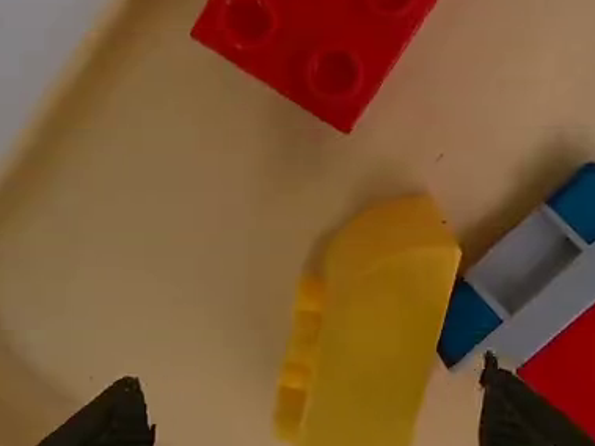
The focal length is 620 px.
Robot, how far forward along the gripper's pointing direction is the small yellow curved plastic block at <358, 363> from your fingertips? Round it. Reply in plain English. The along-axis distance from the fingertips to the small yellow curved plastic block at <358, 363> works out to 0.01 meters.
